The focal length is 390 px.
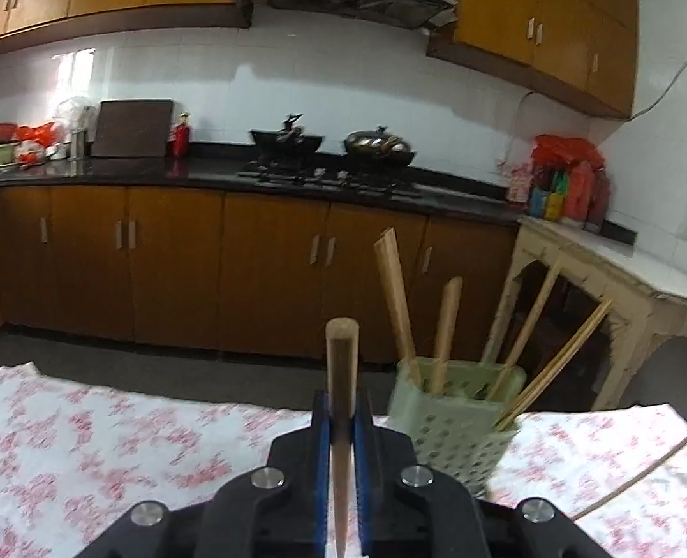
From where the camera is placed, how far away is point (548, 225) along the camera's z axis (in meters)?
1.37

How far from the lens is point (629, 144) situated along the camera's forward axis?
160.4 centimetres

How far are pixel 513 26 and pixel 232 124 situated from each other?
1389mm

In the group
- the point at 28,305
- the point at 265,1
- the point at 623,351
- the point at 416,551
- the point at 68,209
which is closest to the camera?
the point at 416,551

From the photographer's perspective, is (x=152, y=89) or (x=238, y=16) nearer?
(x=238, y=16)

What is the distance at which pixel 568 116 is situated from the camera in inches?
74.73

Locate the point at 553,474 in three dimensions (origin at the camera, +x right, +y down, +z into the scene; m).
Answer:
(0.273, 0.248, 0.406)

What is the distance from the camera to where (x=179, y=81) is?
1618mm

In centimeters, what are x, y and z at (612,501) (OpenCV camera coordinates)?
(35.1, 28.0, 35.6)

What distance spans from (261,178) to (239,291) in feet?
1.43

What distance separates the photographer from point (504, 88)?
5.966 ft

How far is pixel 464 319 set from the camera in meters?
1.64

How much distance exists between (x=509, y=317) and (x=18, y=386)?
161.4 cm

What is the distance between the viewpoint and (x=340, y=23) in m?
1.62

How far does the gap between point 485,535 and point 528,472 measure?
0.44 metres

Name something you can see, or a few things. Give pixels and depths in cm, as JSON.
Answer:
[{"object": "pale green holder", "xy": [457, 419], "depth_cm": 31.3}, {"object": "wooden chopstick", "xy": [341, 387], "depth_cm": 10.5}]

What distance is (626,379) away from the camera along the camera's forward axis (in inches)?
32.93
